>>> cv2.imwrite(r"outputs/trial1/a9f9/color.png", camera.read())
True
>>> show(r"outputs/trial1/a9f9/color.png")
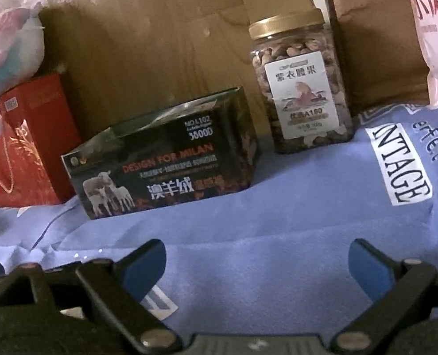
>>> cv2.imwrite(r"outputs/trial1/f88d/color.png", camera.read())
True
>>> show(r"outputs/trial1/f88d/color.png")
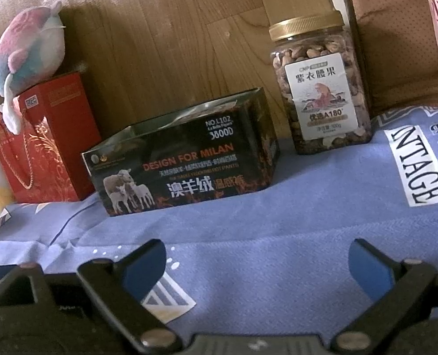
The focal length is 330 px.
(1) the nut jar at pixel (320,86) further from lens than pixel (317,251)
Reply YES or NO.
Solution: YES
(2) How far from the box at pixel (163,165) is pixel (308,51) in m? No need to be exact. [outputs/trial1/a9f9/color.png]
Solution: 0.19 m
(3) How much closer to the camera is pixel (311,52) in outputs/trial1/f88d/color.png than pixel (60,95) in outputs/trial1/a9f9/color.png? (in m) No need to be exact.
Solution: 0.17 m
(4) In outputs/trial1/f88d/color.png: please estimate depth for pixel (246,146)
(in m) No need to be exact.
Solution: 0.30 m
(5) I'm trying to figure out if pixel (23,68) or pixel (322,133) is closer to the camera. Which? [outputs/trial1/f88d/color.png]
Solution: Pixel (322,133)
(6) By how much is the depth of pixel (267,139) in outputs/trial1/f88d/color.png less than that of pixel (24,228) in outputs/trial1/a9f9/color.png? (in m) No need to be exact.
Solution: 0.06 m
